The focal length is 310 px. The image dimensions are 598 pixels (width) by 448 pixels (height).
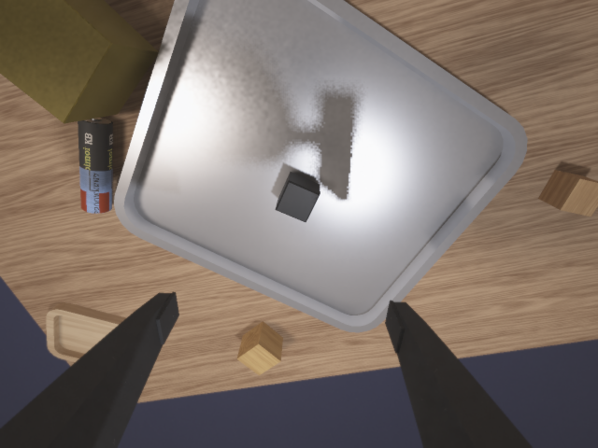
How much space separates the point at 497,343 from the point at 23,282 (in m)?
0.47

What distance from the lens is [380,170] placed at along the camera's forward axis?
9.19 inches

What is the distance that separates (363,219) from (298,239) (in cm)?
5.7

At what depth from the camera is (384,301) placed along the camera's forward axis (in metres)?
0.28

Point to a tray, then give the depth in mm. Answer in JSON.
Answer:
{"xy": [320, 126], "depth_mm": 221}

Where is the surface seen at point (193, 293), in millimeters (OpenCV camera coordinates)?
(-101, 67, 293)

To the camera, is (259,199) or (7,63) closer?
(7,63)

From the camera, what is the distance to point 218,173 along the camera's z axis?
0.781 feet

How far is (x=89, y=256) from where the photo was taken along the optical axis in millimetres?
278

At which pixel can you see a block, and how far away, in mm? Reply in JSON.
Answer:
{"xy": [298, 197], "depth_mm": 218}

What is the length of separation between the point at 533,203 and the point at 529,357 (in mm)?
1437

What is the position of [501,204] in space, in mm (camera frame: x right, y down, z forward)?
(163, -15, 246)

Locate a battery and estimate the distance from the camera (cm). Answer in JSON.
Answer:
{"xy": [95, 164], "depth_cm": 22.1}

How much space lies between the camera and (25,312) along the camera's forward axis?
1.26 metres

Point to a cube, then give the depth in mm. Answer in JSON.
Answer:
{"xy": [261, 348], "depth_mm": 281}

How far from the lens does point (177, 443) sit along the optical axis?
163.1cm

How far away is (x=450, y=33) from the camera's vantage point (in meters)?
0.20

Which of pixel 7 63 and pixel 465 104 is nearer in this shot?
pixel 7 63

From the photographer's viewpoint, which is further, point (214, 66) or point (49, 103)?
point (214, 66)

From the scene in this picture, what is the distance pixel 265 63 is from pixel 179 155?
9.2 cm

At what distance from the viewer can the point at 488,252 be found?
0.27 meters
